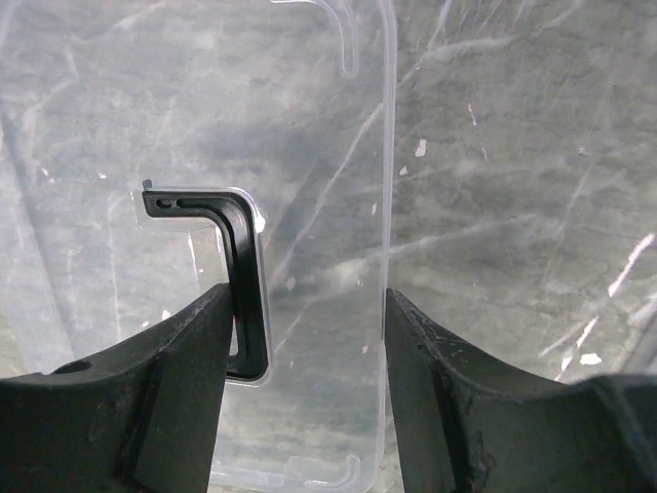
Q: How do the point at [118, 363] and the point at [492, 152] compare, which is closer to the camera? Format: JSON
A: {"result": "point at [118, 363]"}
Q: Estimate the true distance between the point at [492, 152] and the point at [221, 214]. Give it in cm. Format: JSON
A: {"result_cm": 11}
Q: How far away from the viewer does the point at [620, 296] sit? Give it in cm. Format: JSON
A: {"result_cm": 17}
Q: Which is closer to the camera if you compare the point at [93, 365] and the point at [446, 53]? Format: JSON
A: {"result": "point at [93, 365]"}
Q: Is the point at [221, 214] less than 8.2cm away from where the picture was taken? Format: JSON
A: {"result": false}
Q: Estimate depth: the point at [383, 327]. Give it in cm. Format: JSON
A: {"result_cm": 19}
